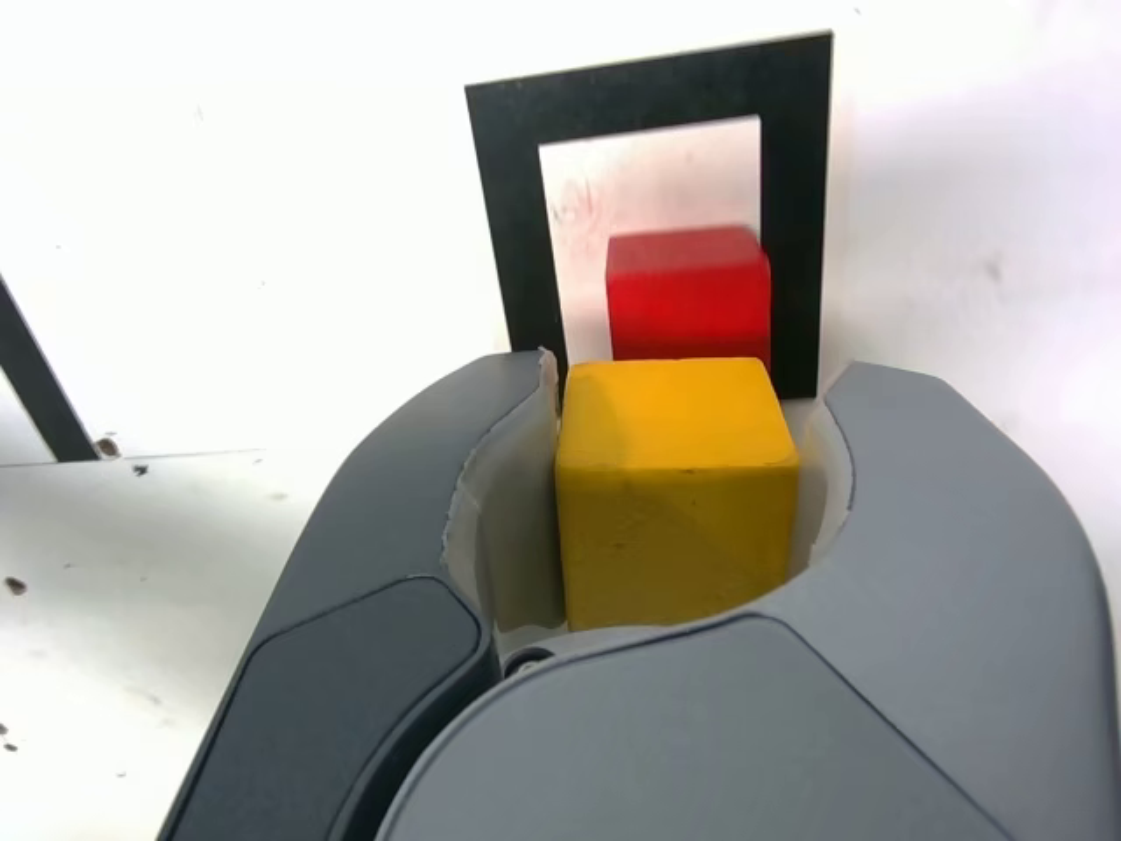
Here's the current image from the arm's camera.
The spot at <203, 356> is 0 millimeters above the work surface.
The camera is 205 millimeters above the work surface.
